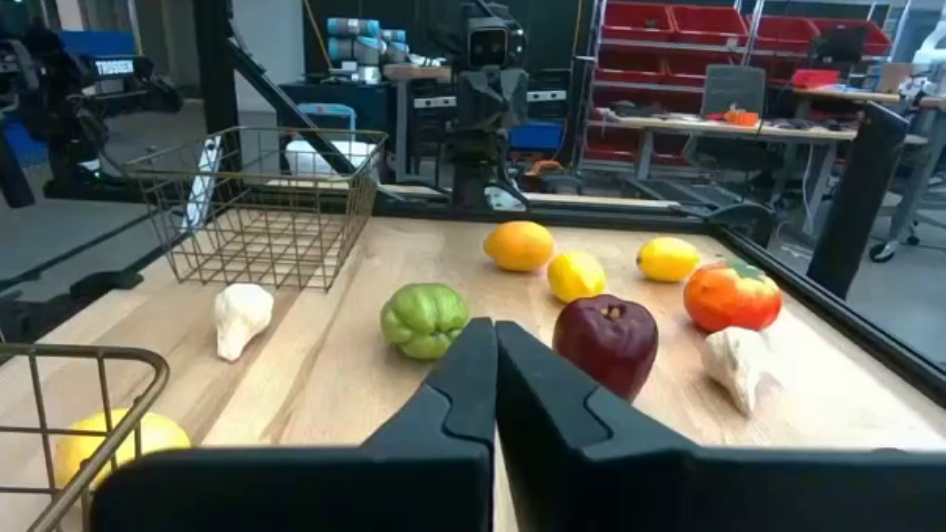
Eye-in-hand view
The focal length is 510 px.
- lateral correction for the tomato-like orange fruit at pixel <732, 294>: right
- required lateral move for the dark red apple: right
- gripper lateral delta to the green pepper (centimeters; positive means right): -3.0
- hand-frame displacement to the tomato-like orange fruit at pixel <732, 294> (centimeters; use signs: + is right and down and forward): 24.2, 13.8, 31.4
